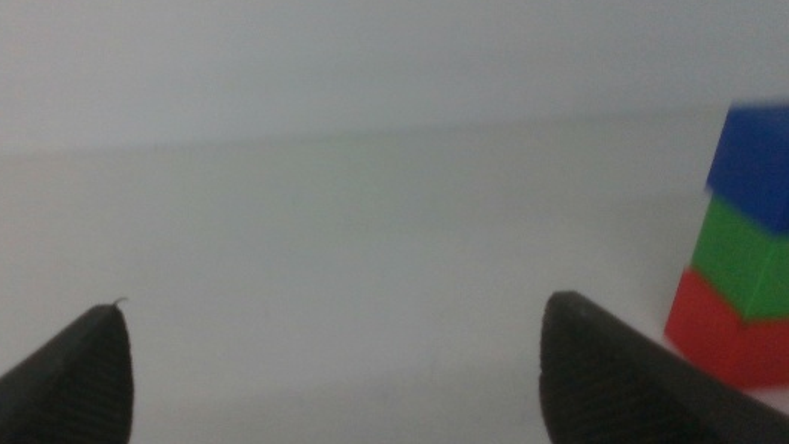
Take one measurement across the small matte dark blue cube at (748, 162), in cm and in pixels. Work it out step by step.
Real size ≈ 5.2 cm
Endpoints: (748, 106), (748, 215)
Size in pixels = 215 - 106 = 109 px
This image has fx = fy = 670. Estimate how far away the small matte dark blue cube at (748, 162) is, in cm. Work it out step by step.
Depth = focal length · real size / size in pixels = 670 · 5.2 / 109 = 32.0 cm
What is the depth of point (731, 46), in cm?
70.3
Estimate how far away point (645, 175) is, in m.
0.57
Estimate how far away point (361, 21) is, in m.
0.62
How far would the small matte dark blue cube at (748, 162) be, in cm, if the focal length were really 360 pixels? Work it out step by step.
Depth = focal length · real size / size in pixels = 360 · 5.2 / 109 = 17.2 cm
